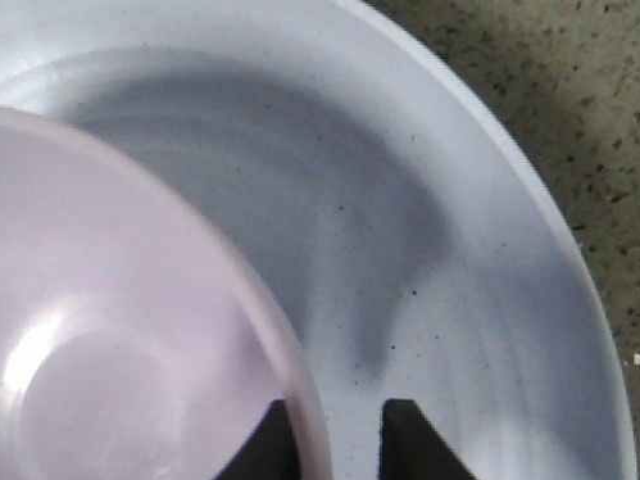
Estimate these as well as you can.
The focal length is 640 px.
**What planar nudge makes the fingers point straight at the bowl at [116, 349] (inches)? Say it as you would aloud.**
left: two inches, then up: zero inches

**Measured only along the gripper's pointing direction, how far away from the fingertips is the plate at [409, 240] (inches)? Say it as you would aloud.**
one inch

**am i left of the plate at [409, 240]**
yep

